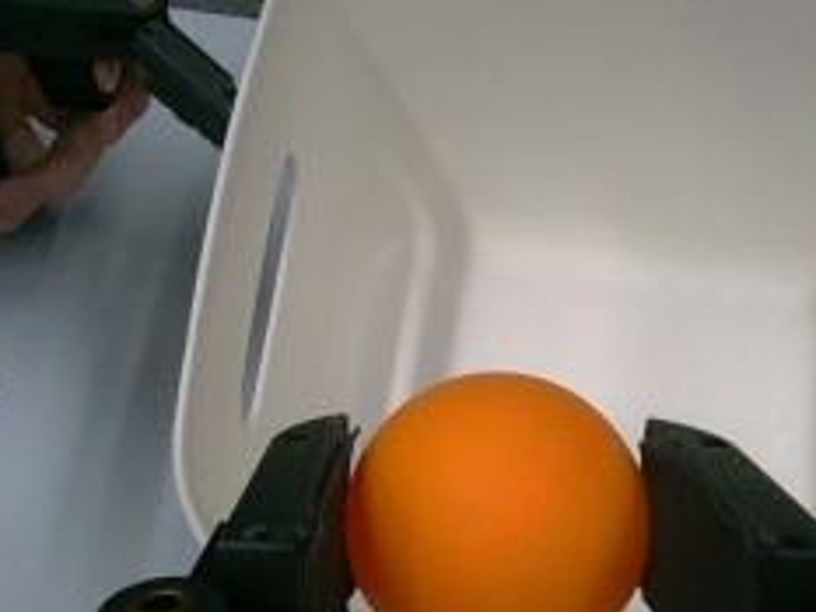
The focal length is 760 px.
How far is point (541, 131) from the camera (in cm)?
27.6
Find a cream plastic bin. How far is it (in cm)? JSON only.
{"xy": [768, 218], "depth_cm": 30.6}
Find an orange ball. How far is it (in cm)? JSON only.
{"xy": [495, 512], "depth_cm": 7.1}
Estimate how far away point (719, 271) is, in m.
0.330
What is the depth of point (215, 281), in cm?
17.3
